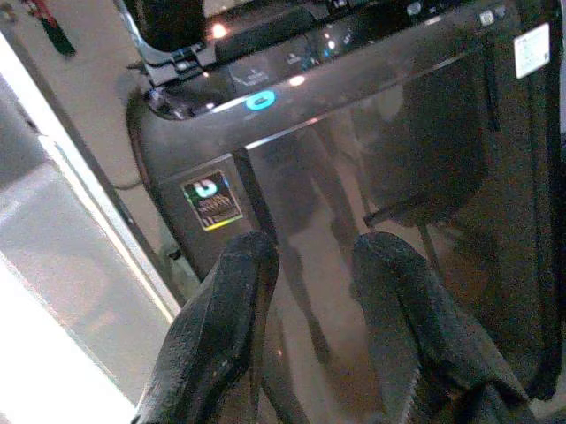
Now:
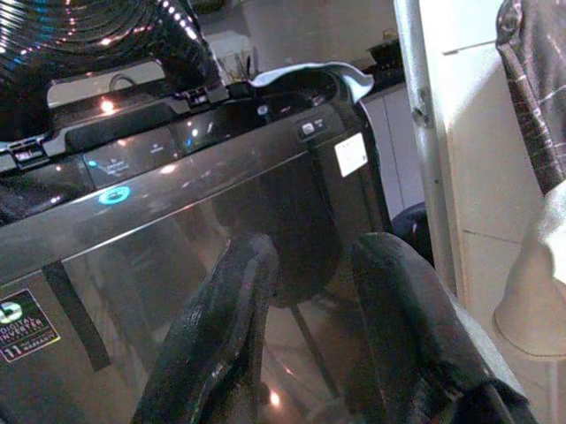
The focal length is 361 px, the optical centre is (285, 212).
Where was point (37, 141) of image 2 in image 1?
[193, 52]
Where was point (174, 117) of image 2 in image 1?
[314, 23]
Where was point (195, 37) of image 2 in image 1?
out of view
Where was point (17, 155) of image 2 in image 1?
[178, 66]
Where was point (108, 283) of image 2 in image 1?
[281, 172]
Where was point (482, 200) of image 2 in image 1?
out of view
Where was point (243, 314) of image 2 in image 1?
on the gripper
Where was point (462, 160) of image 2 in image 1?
out of view
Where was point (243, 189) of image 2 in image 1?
[410, 87]
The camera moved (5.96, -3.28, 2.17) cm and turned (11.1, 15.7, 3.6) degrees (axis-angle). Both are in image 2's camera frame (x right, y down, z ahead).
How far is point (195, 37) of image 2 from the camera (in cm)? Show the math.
Same point in image 1: out of view, so can't triangulate
Depth: about 70.3 cm
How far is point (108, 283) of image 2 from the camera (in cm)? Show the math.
Same point in image 1: (281, 172)
Lens distortion: small
Corrected for the turn = (281, 172) rotated by (-11.1, -15.7, -3.6) degrees = (179, 246)
Disparity in x = 179 - 108 = 71 px
Pixels from centre = 179 - 285 = -106 px
Depth = (focal length * move right - pixels from centre * move ahead) / disparity = (361 * 5.96 - (-106) * 2.17) / 71 = (2151.56 - (-230.02)) / 71 = 2381.58 / 71 = 33.5 cm
